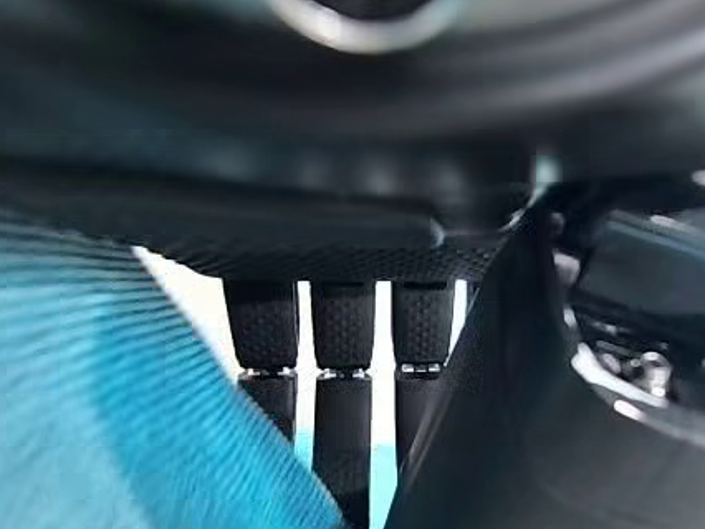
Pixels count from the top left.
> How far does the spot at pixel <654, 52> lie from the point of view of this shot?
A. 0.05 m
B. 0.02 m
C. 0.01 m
A
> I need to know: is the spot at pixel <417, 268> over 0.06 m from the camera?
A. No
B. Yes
B
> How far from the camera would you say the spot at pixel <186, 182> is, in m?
0.06 m
